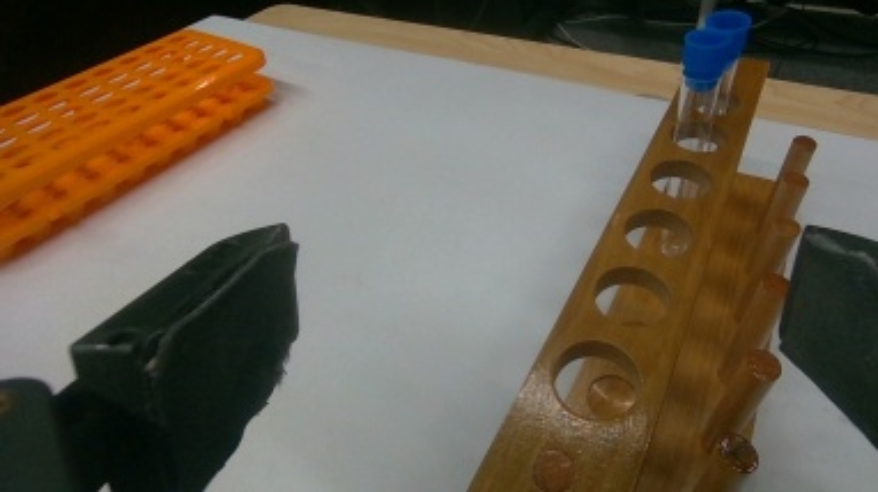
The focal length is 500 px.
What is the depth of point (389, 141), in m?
0.38
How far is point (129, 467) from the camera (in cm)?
5.9
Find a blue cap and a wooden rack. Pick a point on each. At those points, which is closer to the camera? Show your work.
Blue cap: at (704, 42), depth: about 18.6 cm
Wooden rack: at (653, 371), depth: about 13.2 cm
Compare the depths: 13.2 < 18.6
Answer: wooden rack
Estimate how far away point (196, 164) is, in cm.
38.4
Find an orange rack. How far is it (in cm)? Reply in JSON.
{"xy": [109, 125], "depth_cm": 34.7}
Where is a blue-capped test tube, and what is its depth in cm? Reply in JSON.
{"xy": [729, 21], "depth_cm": 19.4}
